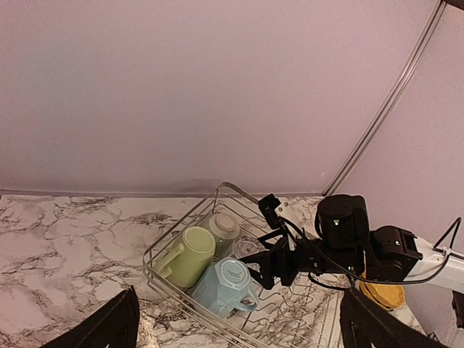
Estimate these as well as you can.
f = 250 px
<question>What distance is the pale green cup at (189, 257) from the robot's fingertips in millimeters?</question>
<answer>Around 307 millimeters</answer>
<question>How far across, left or right, is the light blue mug at (225, 284) from the jaws in millimeters?</question>
<answer>Left: 19 millimeters</answer>
<question>So how far away from us is the light blue mug at (225, 284) in this picture in millimeters?</question>
<answer>Around 341 millimeters</answer>
